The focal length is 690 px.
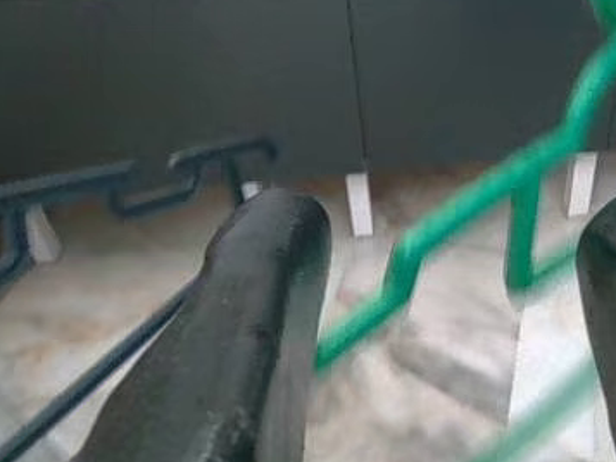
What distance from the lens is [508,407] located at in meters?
0.96

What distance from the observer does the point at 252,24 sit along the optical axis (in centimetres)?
89.7

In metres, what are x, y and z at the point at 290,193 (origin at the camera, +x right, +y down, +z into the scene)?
(-0.002, -0.006, 0.108)

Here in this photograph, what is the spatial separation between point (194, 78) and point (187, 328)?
36.51 inches

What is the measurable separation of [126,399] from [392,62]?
0.90 metres

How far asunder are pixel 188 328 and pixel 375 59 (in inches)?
35.04

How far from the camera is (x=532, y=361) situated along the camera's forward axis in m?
1.02

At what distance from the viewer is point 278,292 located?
0.241ft

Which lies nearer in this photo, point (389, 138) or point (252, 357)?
point (252, 357)

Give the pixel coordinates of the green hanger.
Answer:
[606, 80]

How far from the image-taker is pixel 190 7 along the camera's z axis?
88.4 cm

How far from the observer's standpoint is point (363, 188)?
4.004 ft

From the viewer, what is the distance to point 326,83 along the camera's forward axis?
95.2 centimetres

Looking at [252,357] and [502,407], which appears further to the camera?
[502,407]

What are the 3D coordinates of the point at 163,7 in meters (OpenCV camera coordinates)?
(-0.180, -0.280, 0.886)

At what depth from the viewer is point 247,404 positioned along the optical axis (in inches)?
2.46
